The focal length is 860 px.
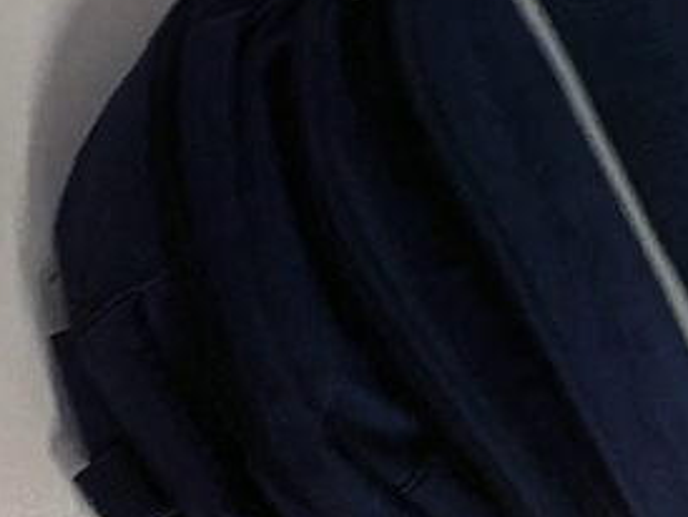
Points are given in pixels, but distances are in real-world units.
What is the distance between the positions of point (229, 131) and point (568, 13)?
0.343 ft

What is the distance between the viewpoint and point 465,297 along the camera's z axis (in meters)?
0.215

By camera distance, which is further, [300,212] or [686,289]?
[686,289]

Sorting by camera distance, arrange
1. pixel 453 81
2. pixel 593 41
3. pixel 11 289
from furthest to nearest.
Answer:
pixel 11 289, pixel 593 41, pixel 453 81

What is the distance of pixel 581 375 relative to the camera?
0.709 ft

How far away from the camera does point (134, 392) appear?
0.232m

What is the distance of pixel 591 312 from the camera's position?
8.84 inches

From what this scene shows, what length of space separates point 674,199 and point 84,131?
0.202 metres

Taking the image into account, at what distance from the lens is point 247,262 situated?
21.2cm

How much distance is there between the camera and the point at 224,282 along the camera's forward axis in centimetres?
21.2

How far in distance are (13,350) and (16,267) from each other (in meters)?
0.027

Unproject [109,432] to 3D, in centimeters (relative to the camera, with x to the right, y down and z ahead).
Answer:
(-7.5, 5.6, 26.3)

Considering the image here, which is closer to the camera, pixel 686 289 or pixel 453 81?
pixel 453 81

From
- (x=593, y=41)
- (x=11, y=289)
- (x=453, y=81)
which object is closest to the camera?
(x=453, y=81)

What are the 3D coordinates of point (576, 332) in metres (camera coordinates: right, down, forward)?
(0.060, 0.020, 0.218)

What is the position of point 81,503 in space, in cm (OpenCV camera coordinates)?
(-9.0, 8.3, 27.4)

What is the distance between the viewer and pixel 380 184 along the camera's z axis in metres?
0.210

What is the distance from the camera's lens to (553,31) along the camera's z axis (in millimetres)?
230

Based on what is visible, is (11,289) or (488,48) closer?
(488,48)

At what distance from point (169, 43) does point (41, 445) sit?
5.39 inches

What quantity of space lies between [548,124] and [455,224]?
0.040 metres

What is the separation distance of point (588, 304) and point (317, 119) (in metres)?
0.088

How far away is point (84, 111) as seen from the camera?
294 millimetres
